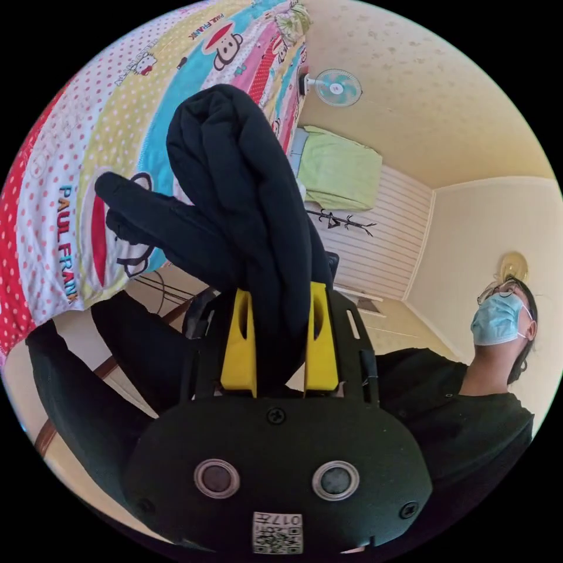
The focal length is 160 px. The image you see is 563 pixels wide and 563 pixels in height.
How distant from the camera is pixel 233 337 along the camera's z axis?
0.079 metres

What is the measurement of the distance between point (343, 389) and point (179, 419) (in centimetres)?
6.6

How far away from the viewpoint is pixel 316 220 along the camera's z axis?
1777 millimetres

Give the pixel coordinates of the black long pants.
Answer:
[234,193]

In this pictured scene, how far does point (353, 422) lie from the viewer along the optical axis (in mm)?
42

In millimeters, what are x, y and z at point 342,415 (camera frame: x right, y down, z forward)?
(20, 44, 45)

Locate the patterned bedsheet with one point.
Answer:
[70, 193]

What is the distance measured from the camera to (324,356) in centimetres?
7.2

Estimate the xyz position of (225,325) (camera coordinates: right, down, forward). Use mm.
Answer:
(-32, 20, 85)

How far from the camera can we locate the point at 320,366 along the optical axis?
0.068 meters

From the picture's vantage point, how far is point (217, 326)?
8.4 cm

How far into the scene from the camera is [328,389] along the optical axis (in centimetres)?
6.0

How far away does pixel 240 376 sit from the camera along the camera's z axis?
0.064 metres
